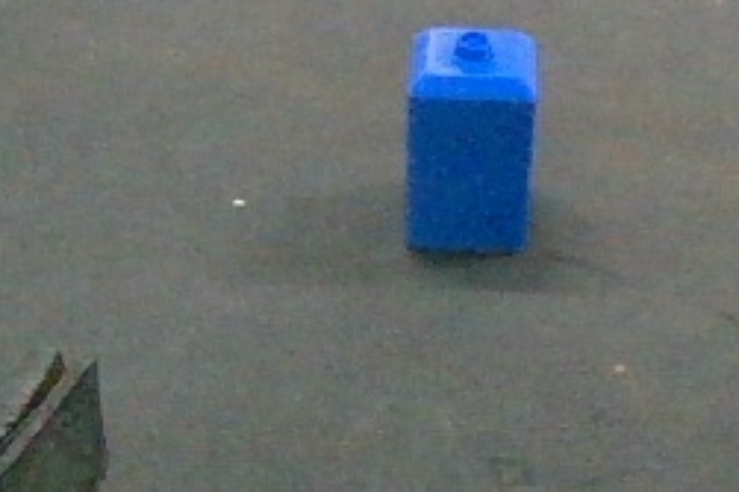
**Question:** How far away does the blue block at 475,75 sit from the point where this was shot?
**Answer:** I'd say 42.5 cm.

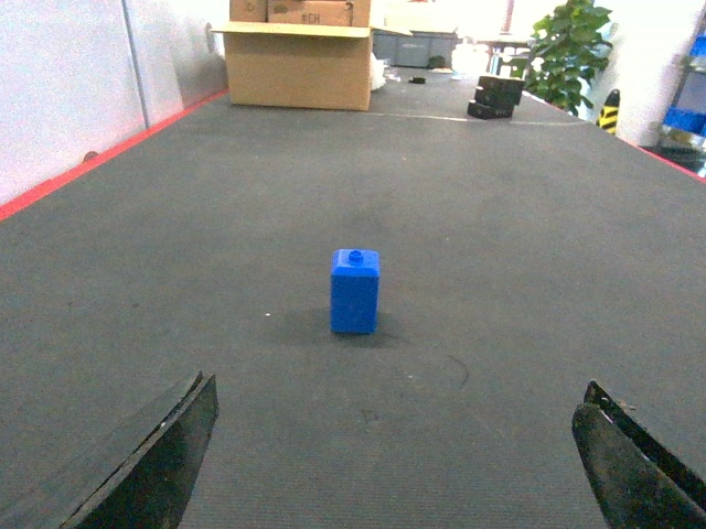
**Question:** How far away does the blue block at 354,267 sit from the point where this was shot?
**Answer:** I'd say 42.3 cm.

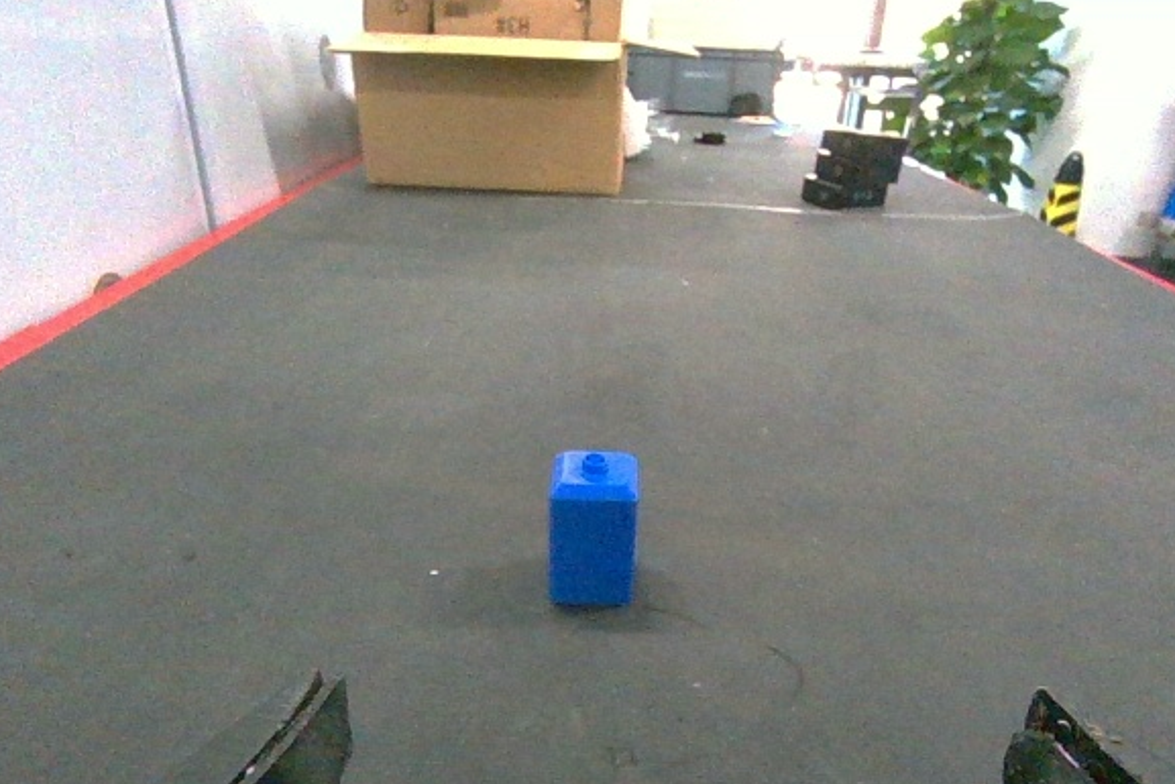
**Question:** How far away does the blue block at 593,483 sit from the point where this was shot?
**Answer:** I'd say 42.2 cm.

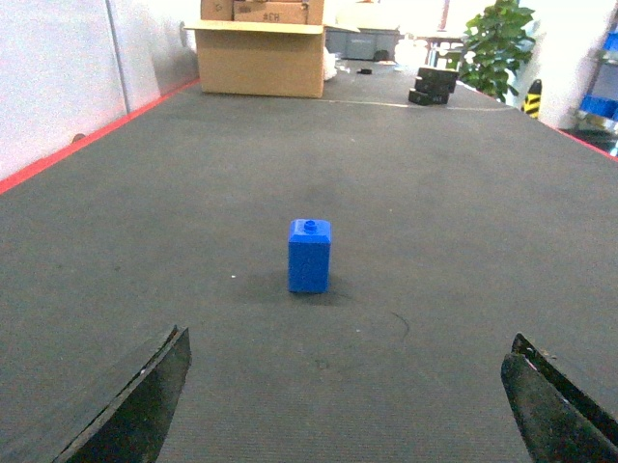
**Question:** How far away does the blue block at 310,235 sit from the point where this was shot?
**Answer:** I'd say 42.1 cm.

